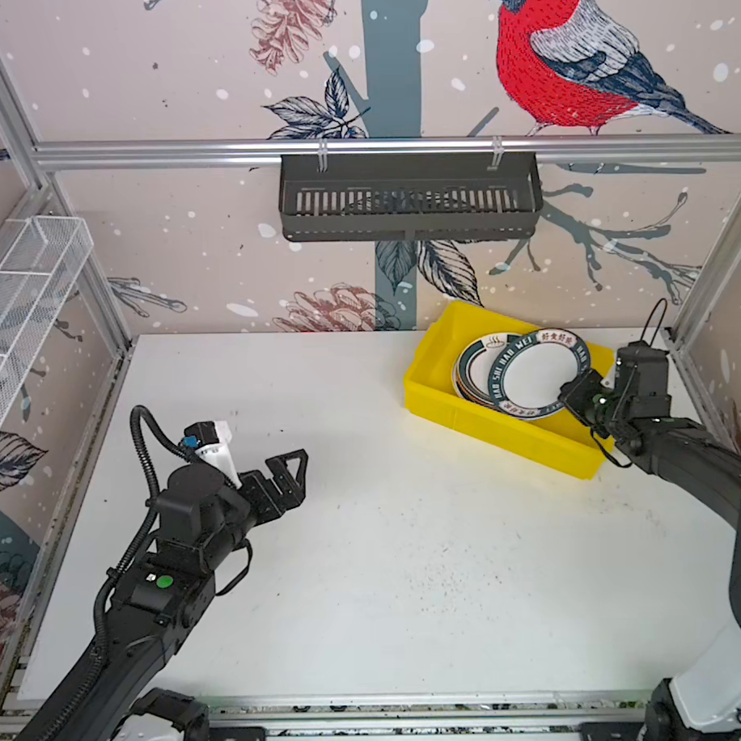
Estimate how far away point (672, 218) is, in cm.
109.2
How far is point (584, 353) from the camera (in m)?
0.98
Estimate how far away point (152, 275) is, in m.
1.18
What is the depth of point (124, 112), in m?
0.93
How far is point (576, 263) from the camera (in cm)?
117.2
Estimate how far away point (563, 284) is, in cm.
121.5
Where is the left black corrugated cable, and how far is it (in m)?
(65, 700), 0.471 m
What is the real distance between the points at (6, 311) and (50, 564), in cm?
42.6
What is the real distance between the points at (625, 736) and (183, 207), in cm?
106.9
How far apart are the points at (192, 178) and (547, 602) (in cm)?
92.0
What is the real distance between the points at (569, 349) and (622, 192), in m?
0.31
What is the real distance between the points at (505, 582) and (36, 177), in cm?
100.4
